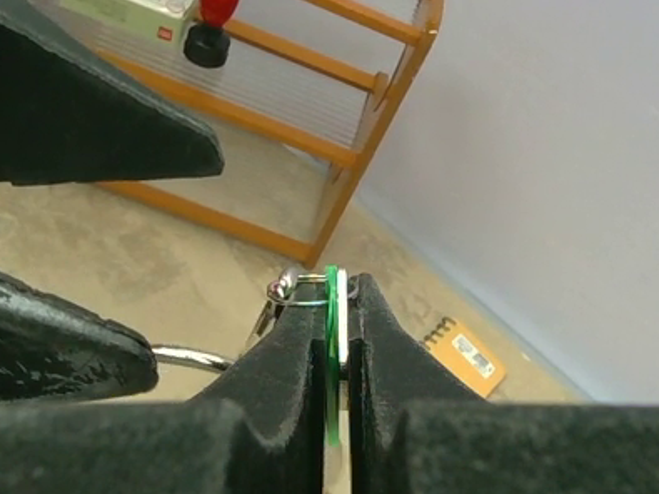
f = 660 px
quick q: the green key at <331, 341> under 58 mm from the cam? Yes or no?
no

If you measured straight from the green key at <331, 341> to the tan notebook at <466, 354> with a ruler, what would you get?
~595 mm

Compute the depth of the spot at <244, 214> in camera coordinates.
~708 mm

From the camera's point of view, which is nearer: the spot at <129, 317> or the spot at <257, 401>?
the spot at <257, 401>

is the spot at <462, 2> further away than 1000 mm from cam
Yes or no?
no

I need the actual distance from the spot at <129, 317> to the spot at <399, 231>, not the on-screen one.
~334 mm

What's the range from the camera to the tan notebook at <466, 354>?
~676 mm

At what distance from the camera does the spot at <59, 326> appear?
~109 mm

